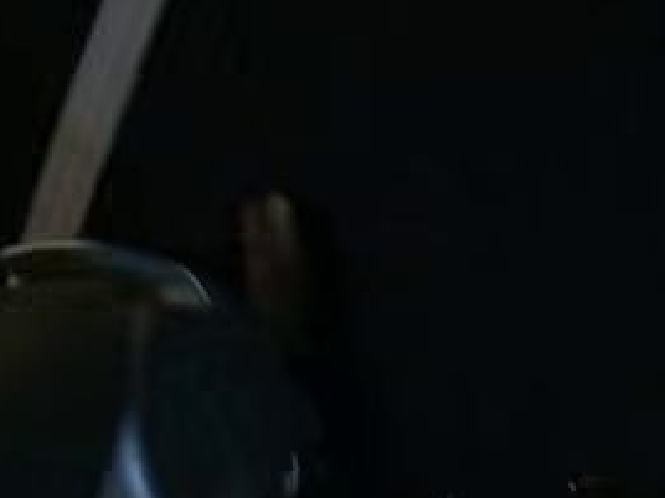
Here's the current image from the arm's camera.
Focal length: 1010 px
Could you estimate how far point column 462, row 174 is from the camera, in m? Around 0.610 m.
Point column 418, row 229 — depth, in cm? Around 60.9 cm.
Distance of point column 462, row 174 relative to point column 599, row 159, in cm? Around 8.4 cm.
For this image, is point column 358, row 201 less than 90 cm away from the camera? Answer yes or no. Yes.
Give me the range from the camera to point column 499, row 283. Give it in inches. Around 23.8 in.
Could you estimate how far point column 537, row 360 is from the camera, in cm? Around 60.1 cm.
